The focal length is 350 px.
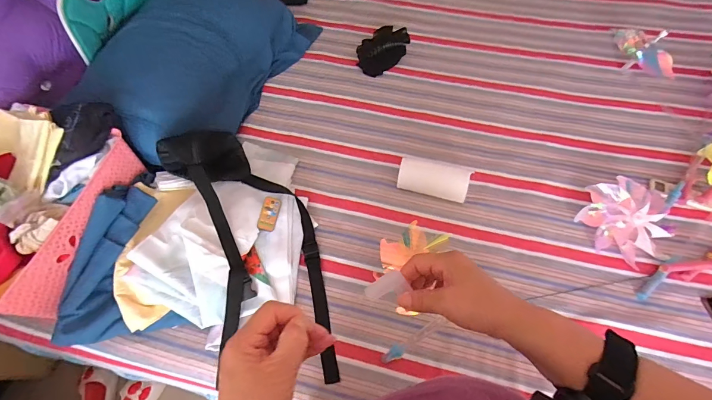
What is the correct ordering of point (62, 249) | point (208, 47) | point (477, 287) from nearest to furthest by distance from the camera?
1. point (477, 287)
2. point (62, 249)
3. point (208, 47)

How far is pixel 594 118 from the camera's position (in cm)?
99.6

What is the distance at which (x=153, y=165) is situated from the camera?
0.862 meters

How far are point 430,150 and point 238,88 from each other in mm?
575

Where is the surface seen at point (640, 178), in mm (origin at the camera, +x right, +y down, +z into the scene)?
(733, -55, 900)

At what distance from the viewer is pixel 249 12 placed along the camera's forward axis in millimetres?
1034

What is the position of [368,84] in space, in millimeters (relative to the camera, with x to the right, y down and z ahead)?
(40, -360, 1084)

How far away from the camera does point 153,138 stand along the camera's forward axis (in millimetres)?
830

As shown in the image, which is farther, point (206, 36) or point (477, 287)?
point (206, 36)

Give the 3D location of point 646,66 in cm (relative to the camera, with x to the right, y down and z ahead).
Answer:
(82.8, -38.0, 99.5)

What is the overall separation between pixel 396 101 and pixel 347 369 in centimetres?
75.7

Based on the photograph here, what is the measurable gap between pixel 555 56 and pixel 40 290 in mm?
1482

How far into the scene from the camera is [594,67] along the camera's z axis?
3.442 ft

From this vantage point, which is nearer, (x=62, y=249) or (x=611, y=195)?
(x=62, y=249)

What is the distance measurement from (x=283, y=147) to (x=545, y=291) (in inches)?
29.35

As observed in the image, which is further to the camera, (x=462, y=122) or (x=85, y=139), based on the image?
(x=462, y=122)

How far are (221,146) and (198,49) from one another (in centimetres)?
30.2

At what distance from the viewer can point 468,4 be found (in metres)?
1.236

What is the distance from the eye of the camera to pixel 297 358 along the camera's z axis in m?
0.277

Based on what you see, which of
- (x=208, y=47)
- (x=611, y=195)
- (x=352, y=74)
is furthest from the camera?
(x=352, y=74)

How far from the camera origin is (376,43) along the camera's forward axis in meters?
1.060

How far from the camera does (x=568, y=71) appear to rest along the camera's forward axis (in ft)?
3.545

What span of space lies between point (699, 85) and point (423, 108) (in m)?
0.751
